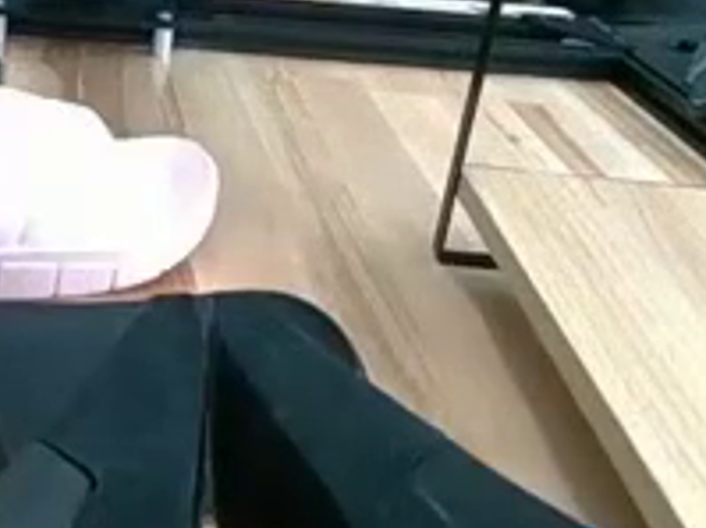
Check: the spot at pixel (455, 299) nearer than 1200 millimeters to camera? yes
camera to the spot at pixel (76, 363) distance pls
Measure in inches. It's roughly 13.8 inches from the lens.
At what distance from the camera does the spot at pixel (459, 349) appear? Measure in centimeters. About 47.4 centimeters.
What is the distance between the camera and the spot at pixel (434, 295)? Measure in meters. Roughly 0.509 meters from the viewpoint.
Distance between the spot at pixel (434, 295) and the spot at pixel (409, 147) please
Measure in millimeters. The distance is about 168 millimeters.
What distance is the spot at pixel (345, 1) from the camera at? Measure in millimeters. The spot at pixel (345, 1) sits about 861 millimeters away.
